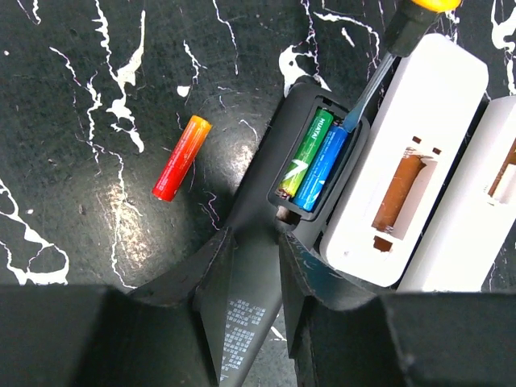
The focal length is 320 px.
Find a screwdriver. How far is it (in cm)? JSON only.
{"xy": [414, 16], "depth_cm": 9.9}
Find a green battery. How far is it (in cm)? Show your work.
Location: (321, 122)
Opposite edges: (283, 197), (327, 111)
Size in the image = √((327 - 283)² + (197 - 111)²) = 97 px
Actual size ≈ 4.6 cm
Distance from the camera = focal length × actual size / size in the image = 320 × 4.6 / 97 = 15.2 cm
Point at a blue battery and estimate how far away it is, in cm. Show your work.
Location: (312, 185)
Opposite edges: (301, 207), (340, 126)
Size in the image = √((340 - 301)² + (207 - 126)²) = 90 px
Actual size ≈ 4.3 cm
Distance from the camera = focal length × actual size / size in the image = 320 × 4.3 / 90 = 15.3 cm
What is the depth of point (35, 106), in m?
0.141
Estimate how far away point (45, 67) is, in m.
0.140
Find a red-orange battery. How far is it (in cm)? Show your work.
Location: (196, 132)
Opposite edges: (160, 198), (202, 119)
Size in the image = √((202 - 160)² + (198 - 119)²) = 89 px
Actual size ≈ 4.2 cm
Distance from the camera = focal length × actual size / size in the image = 320 × 4.2 / 89 = 15.1 cm
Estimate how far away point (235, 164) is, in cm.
16.2
